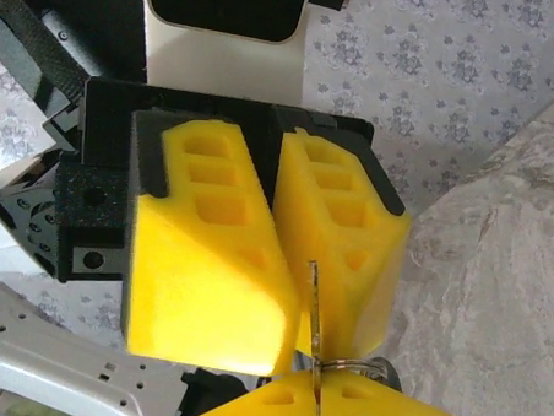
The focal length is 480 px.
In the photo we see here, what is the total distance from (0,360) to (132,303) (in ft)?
1.193

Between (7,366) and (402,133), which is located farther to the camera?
(402,133)

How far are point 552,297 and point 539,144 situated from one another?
0.246 meters

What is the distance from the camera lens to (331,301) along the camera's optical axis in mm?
87

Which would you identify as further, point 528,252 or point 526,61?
point 526,61

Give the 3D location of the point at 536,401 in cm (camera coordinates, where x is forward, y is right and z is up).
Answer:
(34.7, 19.8, -14.8)

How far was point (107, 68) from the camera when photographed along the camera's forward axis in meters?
0.200

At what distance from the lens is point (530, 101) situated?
2.243 feet

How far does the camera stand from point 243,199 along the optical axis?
99 millimetres

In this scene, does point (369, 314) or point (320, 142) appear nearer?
point (369, 314)

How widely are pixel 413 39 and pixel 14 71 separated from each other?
54.6 centimetres

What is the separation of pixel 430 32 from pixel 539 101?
0.669 feet

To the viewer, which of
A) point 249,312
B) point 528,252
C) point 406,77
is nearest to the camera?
point 249,312

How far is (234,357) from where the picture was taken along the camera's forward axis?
8.6 cm

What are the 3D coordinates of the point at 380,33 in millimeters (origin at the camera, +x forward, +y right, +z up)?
(635, 139, 234)

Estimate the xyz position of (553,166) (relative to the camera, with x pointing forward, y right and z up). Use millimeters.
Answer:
(523, 316, 48)

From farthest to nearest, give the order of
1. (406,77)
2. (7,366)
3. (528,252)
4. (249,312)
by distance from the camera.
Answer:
(406,77)
(528,252)
(7,366)
(249,312)

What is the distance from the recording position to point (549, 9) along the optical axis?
25.26 inches

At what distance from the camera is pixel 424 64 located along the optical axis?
2.145ft

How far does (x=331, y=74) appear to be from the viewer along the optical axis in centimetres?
64.8

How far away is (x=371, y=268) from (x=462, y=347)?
0.395 metres

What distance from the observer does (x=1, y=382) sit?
39.9 cm

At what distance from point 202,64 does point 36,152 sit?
0.588 meters
